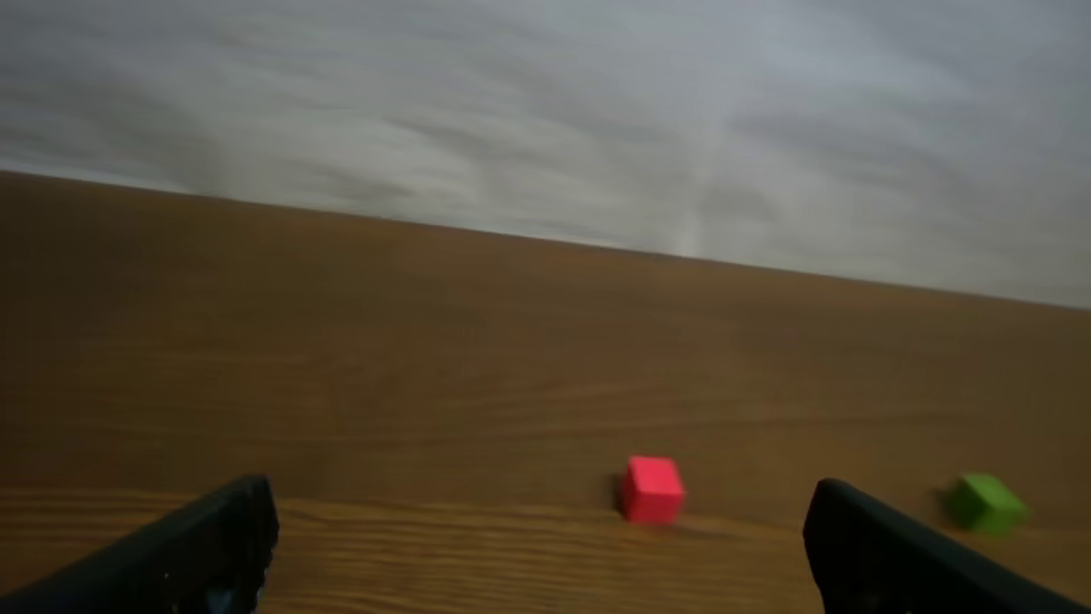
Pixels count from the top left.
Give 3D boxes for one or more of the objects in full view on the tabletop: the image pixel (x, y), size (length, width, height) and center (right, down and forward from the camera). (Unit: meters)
- red cube: [653, 492]; [0.029, 0.025, 0.027]; [0.060, 0.108, 0.320] m

